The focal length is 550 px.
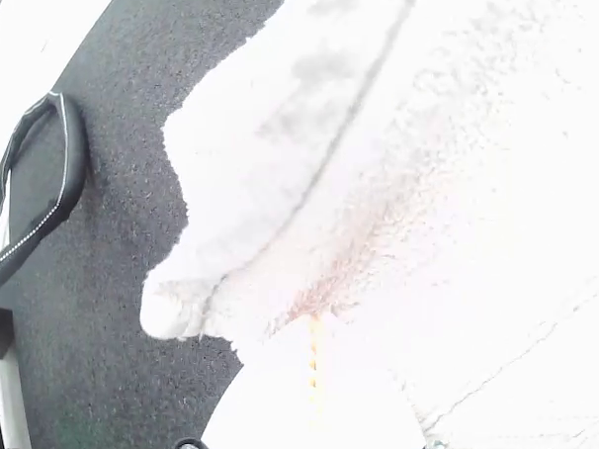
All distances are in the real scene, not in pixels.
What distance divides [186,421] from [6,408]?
0.23 metres

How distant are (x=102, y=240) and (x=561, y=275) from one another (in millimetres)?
221

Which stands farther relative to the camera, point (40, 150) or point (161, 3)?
point (40, 150)

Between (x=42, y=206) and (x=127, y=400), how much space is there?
0.598 ft

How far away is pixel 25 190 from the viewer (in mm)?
379

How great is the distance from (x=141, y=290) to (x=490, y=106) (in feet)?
0.53

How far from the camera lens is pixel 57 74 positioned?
1.286 ft

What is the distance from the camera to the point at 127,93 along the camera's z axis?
0.931 ft

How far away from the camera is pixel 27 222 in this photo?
35.9 centimetres

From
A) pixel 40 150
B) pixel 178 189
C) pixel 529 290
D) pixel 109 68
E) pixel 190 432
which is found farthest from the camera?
pixel 40 150

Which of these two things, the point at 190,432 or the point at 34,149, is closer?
the point at 190,432

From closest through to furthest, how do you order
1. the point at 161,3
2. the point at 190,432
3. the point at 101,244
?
the point at 190,432 < the point at 101,244 < the point at 161,3

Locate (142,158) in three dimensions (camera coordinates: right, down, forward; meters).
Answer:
(-0.075, -0.032, 0.251)

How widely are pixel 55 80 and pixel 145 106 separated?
186 mm

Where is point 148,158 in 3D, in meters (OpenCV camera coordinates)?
(-0.071, -0.031, 0.247)

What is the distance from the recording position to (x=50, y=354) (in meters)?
0.29

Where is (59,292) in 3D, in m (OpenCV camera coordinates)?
(-0.142, 0.039, 0.293)

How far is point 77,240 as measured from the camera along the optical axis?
28.6 centimetres

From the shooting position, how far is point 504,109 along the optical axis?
0.13 metres

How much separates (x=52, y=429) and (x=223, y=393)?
0.17 metres

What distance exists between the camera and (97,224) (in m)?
0.27

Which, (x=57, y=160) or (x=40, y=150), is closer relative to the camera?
(x=57, y=160)

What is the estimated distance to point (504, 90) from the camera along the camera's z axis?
13.4cm
